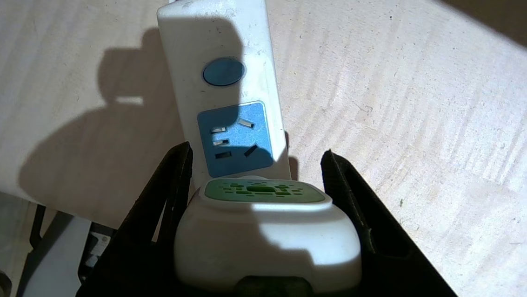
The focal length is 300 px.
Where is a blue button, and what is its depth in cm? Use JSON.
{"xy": [223, 71], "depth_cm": 13.7}
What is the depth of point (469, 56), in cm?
18.5
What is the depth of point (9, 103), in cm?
17.3
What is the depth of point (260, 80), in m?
0.138
